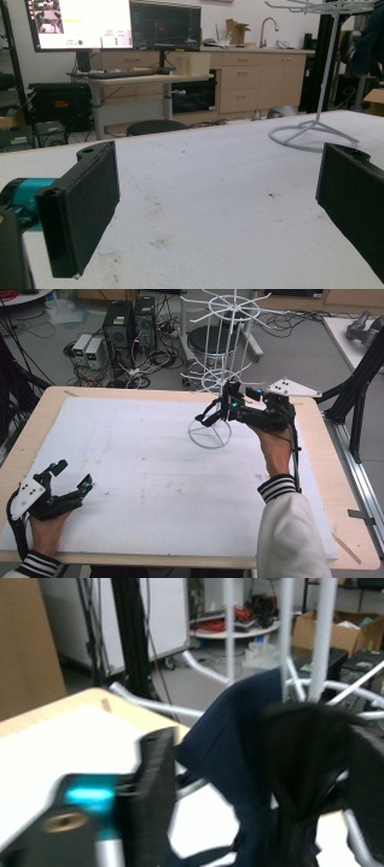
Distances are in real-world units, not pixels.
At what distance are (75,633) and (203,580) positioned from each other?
130.2 centimetres

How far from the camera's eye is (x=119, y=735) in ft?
1.916

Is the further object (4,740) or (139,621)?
(139,621)

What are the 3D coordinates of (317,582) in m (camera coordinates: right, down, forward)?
(1.042, -1.160, 2.938)

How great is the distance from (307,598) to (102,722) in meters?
2.925

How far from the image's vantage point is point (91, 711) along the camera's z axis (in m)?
0.665

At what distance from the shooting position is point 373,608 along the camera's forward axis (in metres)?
2.650

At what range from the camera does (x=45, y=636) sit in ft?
6.528

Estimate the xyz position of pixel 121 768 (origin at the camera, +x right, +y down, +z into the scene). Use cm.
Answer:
(-9.6, 6.4, 50.3)

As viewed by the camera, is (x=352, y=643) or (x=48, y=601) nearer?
(x=352, y=643)

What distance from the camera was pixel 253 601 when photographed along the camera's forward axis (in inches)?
129.94

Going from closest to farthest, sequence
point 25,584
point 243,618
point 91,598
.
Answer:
1. point 91,598
2. point 25,584
3. point 243,618

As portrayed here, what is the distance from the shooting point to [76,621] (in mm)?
2291

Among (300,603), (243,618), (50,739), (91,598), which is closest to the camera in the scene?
(50,739)

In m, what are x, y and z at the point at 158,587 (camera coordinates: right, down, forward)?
(-0.211, -0.898, 2.465)

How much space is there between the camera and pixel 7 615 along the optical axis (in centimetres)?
182.9

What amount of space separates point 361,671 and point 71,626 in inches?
68.31

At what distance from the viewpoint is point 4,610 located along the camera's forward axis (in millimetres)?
1814

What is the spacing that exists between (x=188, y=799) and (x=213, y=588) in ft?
9.709

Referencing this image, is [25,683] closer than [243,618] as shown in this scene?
Yes

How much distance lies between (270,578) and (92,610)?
2.346 m

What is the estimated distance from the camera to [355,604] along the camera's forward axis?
273.8 centimetres

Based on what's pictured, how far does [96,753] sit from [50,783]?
7.9 centimetres
